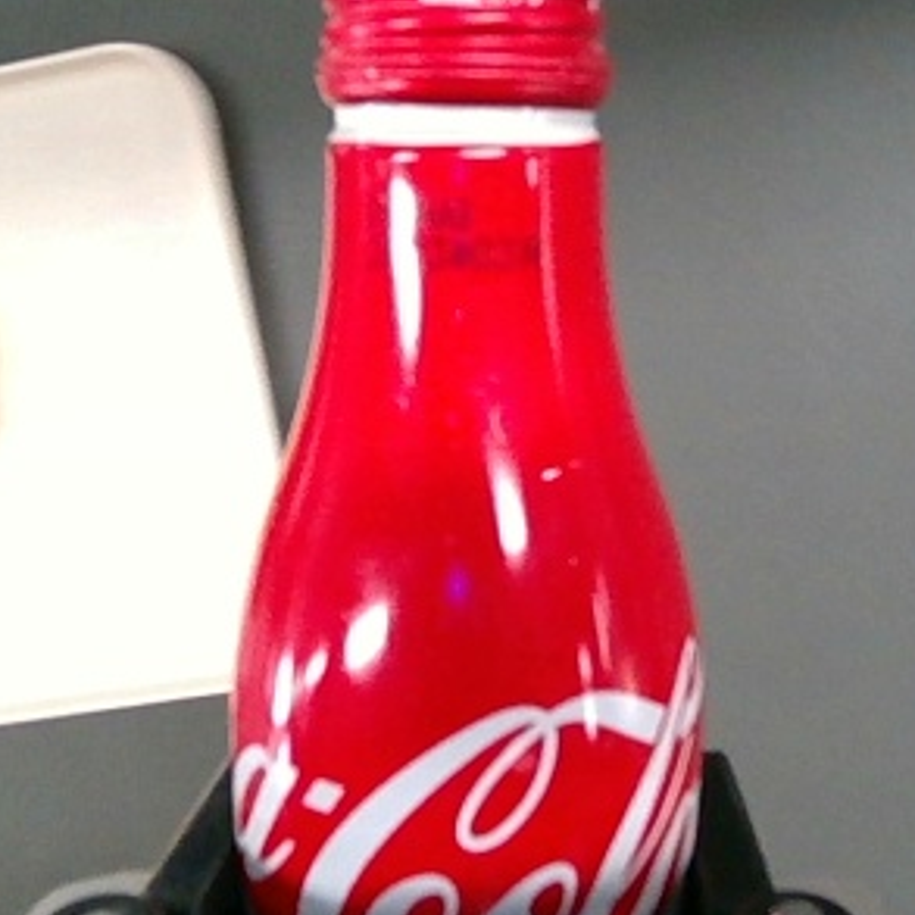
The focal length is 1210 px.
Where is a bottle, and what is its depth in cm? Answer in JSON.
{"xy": [473, 685], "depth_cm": 10.8}
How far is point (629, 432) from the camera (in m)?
0.120
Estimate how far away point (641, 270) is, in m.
0.480
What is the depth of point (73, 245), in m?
0.491
